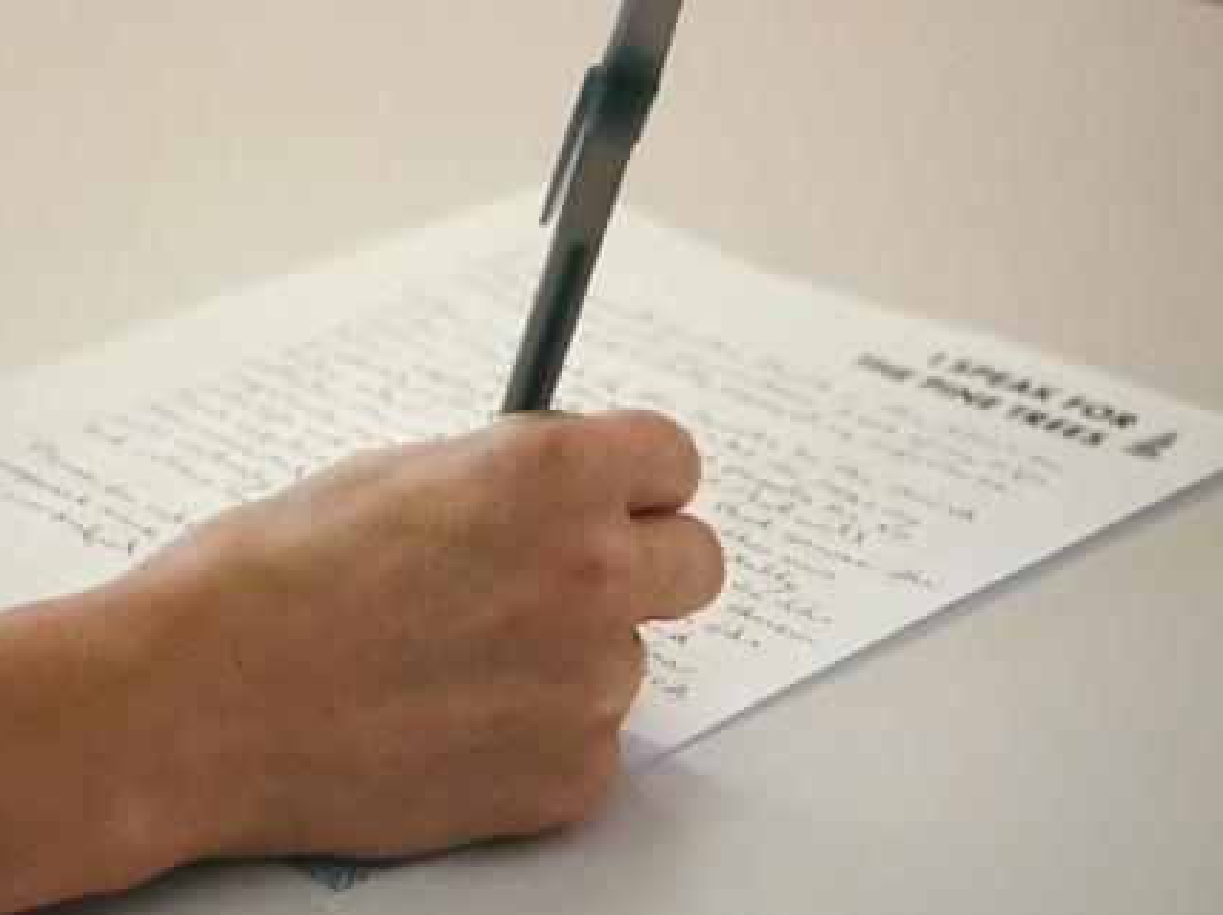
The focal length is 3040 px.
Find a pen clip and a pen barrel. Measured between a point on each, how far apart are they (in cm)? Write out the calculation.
Pen clip: at (571, 146), depth ≈ 49.5 cm
Pen barrel: at (565, 277), depth ≈ 49.5 cm
Gap across the image ≈ 2.1 cm
Depth gap = 49.5 − 49.5 = 0.0 cm
Total distance = √(gap across the image² + depth gap²) = √(2.1² + 0.0²) = 2.1 cm
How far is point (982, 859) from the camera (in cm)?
48.2
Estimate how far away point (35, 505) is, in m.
0.593
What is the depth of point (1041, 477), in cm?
58.1
